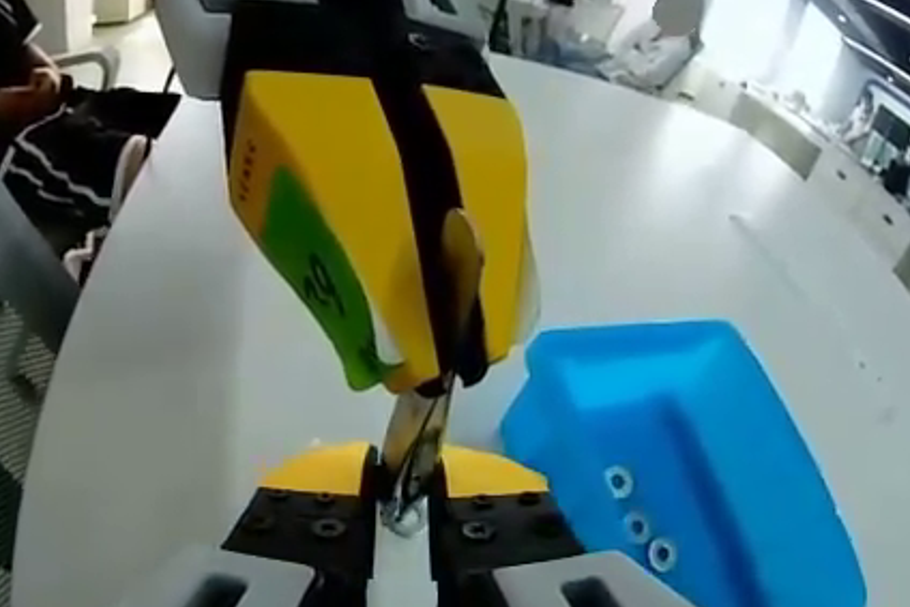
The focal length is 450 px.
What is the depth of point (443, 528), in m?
0.073
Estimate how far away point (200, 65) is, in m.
0.072
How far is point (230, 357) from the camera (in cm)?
17.6
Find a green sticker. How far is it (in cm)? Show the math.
Position in the image: (301, 243)
Edge pixels: (270, 198), (384, 375)
Size in pixels = √((384 − 270)² + (375 − 198)²) = 211 px
Actual size ≈ 3.1 cm
Depth = focal length × actual size ÷ size in pixels = 450 × 3.1 ÷ 211 = 6.6 cm
